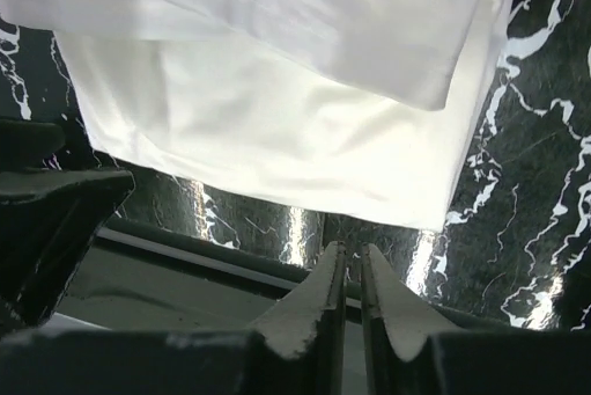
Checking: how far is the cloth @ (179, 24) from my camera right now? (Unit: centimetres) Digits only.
19.6
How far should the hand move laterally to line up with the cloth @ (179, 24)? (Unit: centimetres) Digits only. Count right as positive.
-7.5
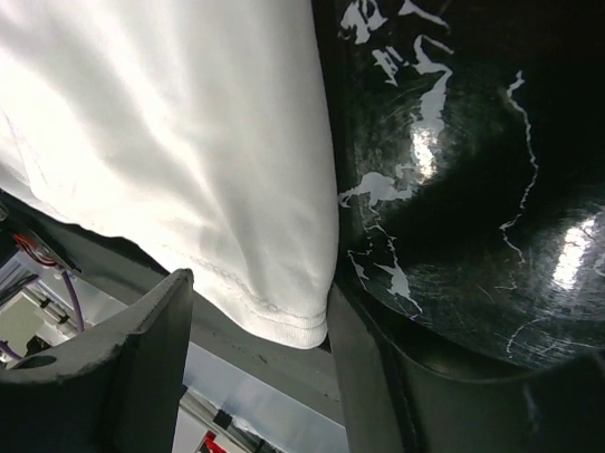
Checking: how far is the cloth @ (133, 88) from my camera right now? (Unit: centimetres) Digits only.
11.1
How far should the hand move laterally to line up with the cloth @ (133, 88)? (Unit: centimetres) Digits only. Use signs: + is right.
-3.1
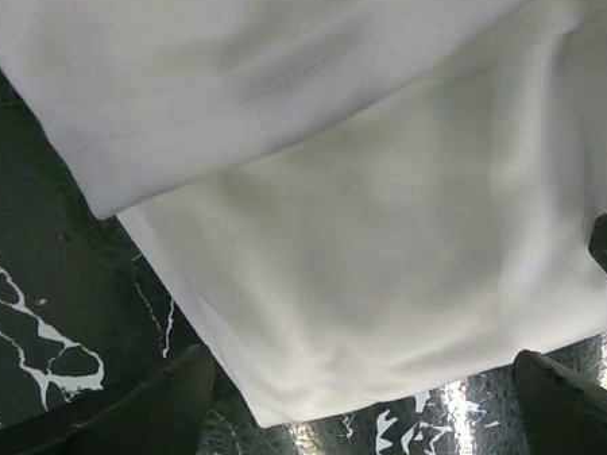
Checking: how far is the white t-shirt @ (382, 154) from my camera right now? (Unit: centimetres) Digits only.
14.5
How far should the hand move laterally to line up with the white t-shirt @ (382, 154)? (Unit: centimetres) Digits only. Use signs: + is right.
0.5
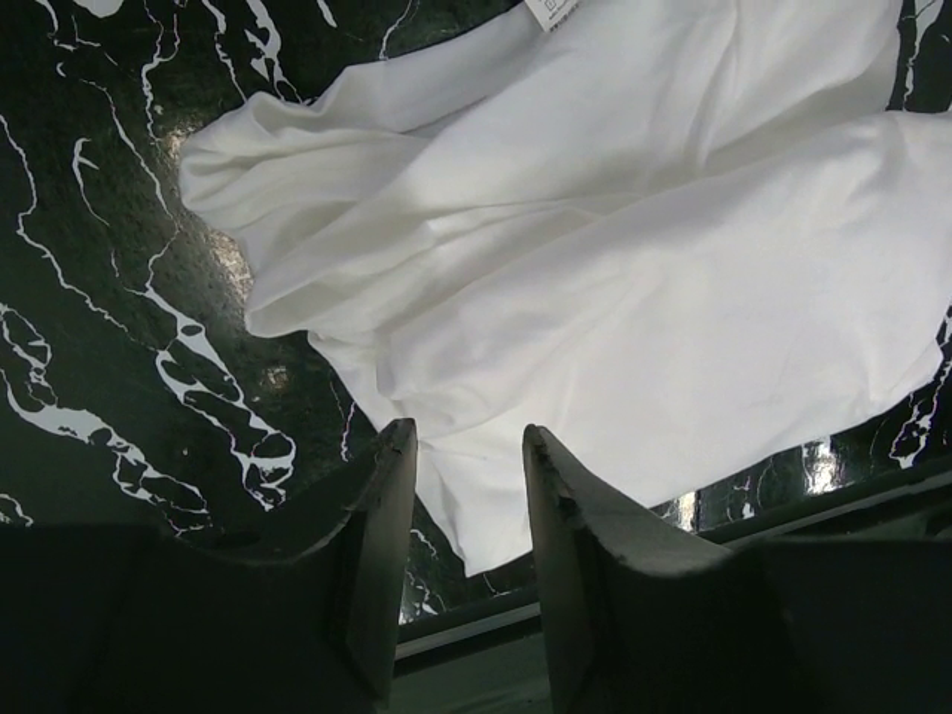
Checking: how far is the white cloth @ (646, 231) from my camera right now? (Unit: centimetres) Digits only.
18.7
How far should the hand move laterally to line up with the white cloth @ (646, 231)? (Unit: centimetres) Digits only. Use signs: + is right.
5.6
